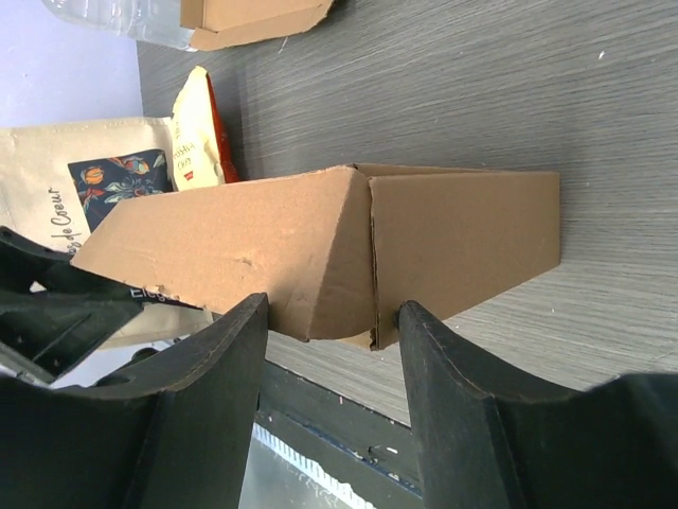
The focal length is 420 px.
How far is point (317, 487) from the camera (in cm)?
49.6
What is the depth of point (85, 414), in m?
0.05
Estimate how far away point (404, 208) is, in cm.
14.9
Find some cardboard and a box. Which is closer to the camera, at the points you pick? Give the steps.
Cardboard: pixel (225, 23), depth ≈ 50.0 cm
Box: pixel (342, 243), depth ≈ 13.5 cm
Compare the depths: 13.5 < 50.0
Closer: box
